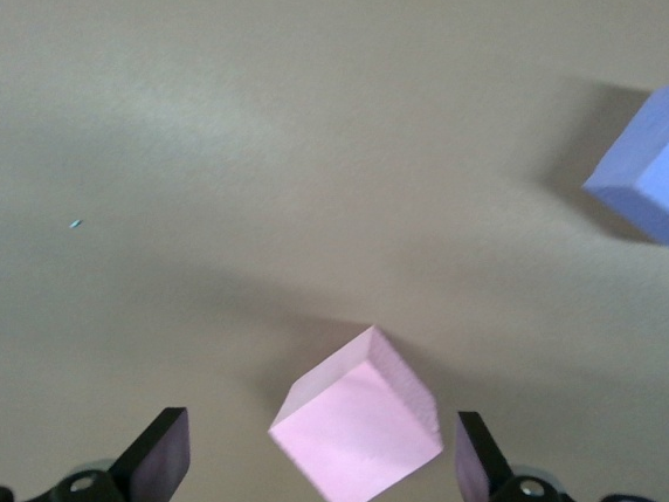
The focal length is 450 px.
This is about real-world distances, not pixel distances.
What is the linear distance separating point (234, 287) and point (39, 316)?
5.30 inches

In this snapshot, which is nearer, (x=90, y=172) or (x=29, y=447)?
(x=90, y=172)

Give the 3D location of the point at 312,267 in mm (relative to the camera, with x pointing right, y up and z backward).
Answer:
(-13, -10, -273)

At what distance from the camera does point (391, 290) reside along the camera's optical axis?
269 millimetres

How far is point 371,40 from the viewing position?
0.253 metres

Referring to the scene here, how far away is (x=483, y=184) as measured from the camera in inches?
10.04

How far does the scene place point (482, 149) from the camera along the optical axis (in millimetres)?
253

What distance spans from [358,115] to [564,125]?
11.4 centimetres

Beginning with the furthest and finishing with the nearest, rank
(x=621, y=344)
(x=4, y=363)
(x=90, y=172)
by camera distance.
(x=4, y=363) > (x=90, y=172) > (x=621, y=344)

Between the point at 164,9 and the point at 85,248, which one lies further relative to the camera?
the point at 85,248

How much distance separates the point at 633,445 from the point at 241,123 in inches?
11.92

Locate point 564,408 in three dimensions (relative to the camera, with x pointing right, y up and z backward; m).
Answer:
(0.139, -0.095, -0.265)

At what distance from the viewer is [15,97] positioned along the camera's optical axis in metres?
0.283

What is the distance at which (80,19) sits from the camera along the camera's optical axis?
27.3 cm

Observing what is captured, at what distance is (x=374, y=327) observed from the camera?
0.888 ft

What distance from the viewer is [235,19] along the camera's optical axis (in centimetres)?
26.1

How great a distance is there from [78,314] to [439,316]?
23.0 centimetres
